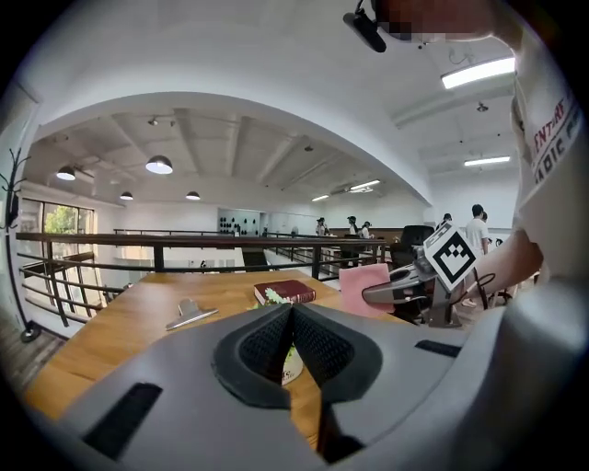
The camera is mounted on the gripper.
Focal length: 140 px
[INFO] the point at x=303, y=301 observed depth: 51.2 centimeters
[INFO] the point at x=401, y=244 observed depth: 108.5 centimeters
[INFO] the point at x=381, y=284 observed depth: 21.2 centimeters
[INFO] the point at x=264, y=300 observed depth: 45.4 centimeters
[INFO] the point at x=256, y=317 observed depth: 7.8 centimeters
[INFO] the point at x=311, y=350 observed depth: 7.7 centimeters
